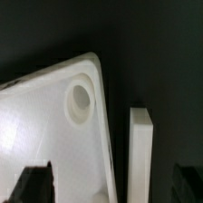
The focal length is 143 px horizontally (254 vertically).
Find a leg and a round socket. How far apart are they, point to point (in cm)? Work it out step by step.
Leg: at (139, 150), depth ≈ 16.2 cm
Round socket: at (80, 98), depth ≈ 17.7 cm
Offset across the image ≈ 7.7 cm
Depth offset = 17.7 − 16.2 = 1.5 cm
Straight-line distance = √(offset across the image² + depth offset²) = √(7.7² + 1.5²) = 7.8 cm
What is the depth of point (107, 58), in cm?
17.4
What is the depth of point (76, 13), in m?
0.166
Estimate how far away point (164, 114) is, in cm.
18.3
